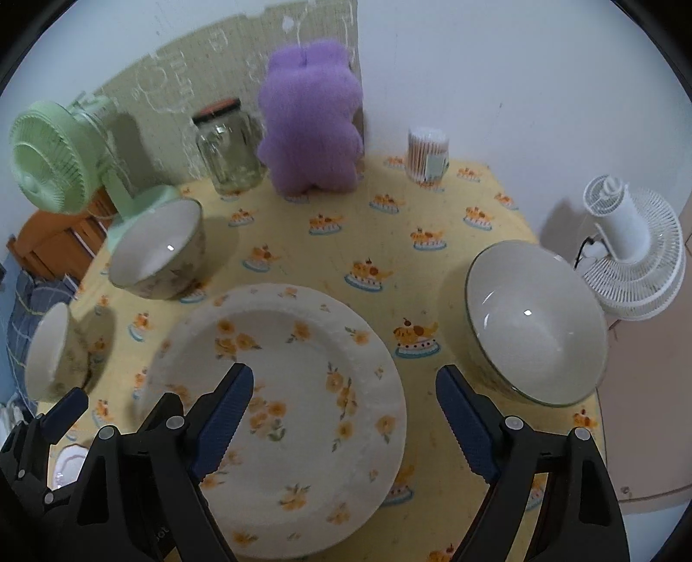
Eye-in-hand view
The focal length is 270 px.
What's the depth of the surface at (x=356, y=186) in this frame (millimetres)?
337 millimetres
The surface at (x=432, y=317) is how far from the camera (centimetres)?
22.1 centimetres
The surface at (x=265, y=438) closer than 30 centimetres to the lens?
Yes
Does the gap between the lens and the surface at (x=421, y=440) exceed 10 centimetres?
Yes
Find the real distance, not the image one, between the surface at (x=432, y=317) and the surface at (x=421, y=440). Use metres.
0.104 metres
